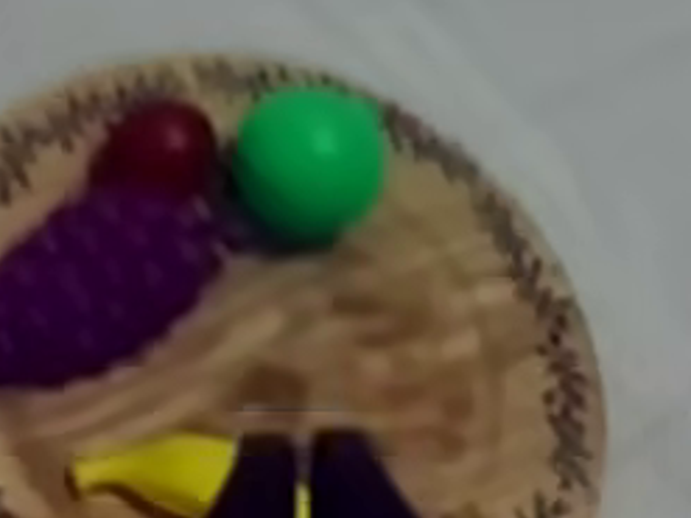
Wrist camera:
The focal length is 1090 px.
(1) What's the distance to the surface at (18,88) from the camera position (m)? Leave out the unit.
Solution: 0.514
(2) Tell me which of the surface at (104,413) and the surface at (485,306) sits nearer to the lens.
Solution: surface at (104,413)
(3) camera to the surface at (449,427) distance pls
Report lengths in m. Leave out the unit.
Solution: 0.484
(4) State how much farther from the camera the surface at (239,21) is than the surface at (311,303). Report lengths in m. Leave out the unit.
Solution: 0.083
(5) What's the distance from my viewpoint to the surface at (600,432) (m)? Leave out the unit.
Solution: 0.493
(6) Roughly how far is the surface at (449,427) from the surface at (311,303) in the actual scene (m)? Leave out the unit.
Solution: 0.085
